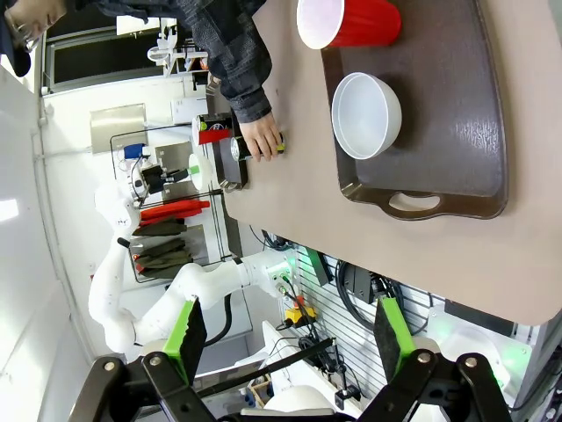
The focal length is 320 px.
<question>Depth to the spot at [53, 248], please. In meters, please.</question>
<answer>3.378m or so.</answer>
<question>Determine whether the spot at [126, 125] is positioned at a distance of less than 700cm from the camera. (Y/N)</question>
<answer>Y</answer>
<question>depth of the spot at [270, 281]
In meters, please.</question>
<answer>I'd estimate 1.132m.</answer>
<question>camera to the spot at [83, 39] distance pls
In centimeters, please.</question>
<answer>Roughly 324.5cm.</answer>
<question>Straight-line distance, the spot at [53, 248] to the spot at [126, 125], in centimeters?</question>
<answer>191.7cm</answer>
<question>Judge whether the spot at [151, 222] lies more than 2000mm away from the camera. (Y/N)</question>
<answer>Y</answer>
